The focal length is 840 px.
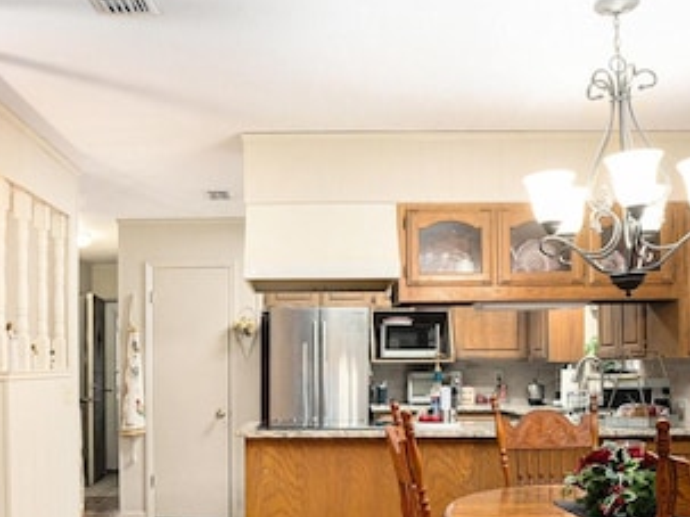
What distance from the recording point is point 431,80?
3842 mm

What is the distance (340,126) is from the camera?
4536 millimetres

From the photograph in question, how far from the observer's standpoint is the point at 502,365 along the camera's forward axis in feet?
21.5

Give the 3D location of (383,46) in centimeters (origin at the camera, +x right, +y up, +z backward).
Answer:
(15, 83, -342)

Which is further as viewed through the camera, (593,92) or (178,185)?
(178,185)

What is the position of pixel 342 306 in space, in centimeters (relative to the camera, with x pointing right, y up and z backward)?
(-2, -37, -640)

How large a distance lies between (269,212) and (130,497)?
3342 millimetres

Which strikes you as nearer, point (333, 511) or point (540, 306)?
point (333, 511)

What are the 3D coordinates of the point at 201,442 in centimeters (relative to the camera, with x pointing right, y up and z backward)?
(-118, -151, -670)

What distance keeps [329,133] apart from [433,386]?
254cm

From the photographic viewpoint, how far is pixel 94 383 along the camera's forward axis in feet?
28.0

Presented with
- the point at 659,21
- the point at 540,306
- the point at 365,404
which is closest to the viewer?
the point at 659,21

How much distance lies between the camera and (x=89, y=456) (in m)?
8.20

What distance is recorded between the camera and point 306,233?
4.58 m

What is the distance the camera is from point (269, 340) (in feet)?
20.8

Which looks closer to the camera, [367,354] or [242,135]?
[242,135]

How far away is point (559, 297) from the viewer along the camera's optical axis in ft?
15.4

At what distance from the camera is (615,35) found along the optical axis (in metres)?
3.22

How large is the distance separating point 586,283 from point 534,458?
1290 mm

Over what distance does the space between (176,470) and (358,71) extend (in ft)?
13.7

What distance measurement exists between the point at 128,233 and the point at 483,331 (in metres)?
3.00

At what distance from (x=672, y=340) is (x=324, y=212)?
2.09m

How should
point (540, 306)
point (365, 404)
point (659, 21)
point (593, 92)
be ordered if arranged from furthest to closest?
1. point (365, 404)
2. point (540, 306)
3. point (593, 92)
4. point (659, 21)
